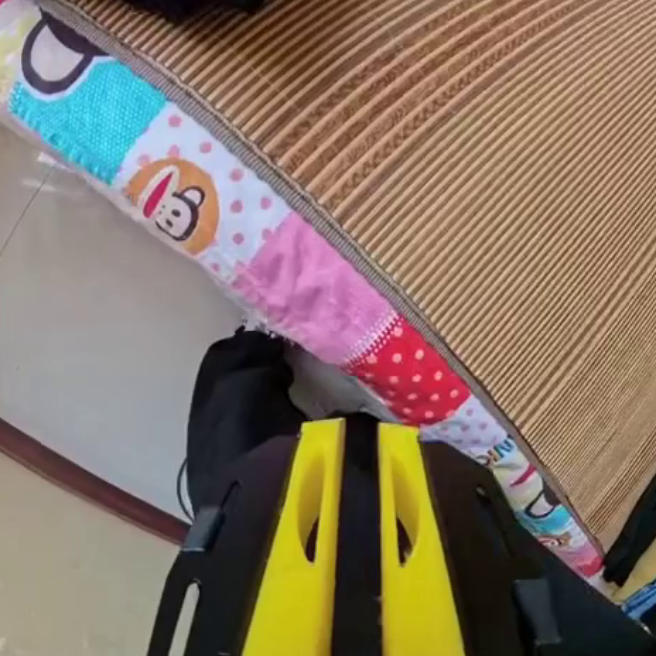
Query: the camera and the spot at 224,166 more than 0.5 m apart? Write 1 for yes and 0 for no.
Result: 0
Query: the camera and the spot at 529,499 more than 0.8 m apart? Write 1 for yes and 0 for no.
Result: 0
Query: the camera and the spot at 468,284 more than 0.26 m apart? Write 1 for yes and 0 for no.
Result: 1
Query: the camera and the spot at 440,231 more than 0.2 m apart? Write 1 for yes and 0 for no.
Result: 1
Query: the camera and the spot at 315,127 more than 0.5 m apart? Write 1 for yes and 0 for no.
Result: 0
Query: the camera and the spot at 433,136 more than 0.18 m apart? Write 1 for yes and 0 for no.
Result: 1
